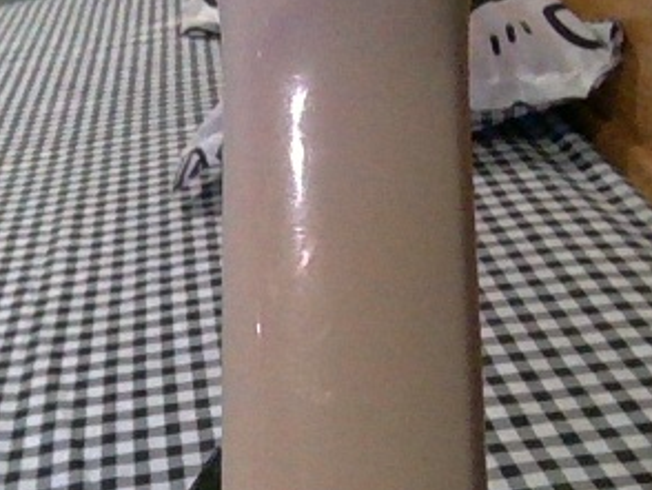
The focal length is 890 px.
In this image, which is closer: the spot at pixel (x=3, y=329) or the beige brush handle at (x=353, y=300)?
The beige brush handle at (x=353, y=300) is closest.
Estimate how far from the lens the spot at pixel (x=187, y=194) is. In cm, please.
I'd estimate 86.9 cm.
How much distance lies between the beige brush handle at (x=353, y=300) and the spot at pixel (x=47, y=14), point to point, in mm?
About 1557 mm.
